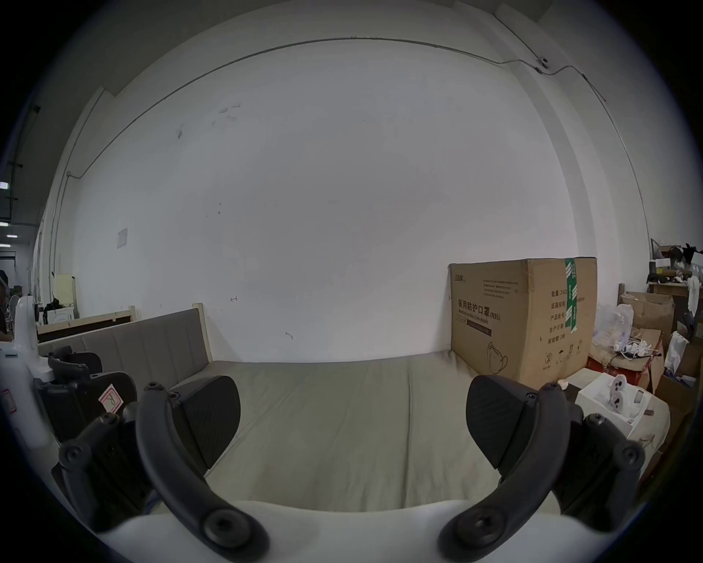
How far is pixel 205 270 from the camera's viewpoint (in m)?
1.12

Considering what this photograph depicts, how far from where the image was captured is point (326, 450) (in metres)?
0.45

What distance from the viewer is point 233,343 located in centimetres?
113.0

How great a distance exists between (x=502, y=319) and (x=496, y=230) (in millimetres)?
732

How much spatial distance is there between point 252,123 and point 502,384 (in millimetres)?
1711

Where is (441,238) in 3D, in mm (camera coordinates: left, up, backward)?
(-508, 246, -1093)

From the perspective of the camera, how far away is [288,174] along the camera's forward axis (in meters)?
1.09

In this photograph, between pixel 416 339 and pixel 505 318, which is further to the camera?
pixel 416 339

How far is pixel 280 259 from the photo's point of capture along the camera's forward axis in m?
1.11

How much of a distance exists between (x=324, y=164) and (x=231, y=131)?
813mm

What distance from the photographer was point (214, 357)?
3.720 feet

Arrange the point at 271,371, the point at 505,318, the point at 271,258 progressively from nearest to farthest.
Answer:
the point at 505,318 < the point at 271,371 < the point at 271,258

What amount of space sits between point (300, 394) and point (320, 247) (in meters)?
0.74

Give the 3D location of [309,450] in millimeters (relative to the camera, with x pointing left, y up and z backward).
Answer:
(118, -473, -450)

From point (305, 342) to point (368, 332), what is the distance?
1.184 ft

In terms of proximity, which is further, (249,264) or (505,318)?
(249,264)

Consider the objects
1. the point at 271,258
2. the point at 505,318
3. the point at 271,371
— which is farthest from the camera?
the point at 271,258

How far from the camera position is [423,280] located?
110.7 centimetres

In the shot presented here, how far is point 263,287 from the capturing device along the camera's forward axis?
1.12 m

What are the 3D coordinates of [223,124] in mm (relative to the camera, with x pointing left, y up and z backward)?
(970, 1195, -1074)

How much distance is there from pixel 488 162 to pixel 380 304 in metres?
1.20

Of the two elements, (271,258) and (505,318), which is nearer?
(505,318)

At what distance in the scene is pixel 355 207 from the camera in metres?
1.09
